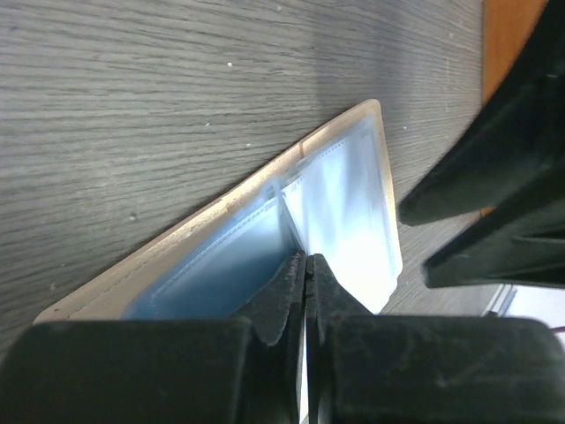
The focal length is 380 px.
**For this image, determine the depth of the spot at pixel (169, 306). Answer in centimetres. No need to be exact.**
The distance between the lens and the spot at pixel (169, 306) is 11 centimetres.

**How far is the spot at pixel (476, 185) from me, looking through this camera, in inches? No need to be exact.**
The z-distance from the camera to the spot at pixel (476, 185) is 6 inches.

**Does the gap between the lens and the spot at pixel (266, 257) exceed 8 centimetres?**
yes

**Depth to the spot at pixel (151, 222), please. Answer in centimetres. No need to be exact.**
The spot at pixel (151, 222) is at a depth of 11 centimetres.

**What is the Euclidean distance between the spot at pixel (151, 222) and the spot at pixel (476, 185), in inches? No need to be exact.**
The Euclidean distance from the spot at pixel (151, 222) to the spot at pixel (476, 185) measures 5 inches.

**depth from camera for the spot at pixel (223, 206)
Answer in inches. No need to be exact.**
The depth of the spot at pixel (223, 206) is 5 inches.

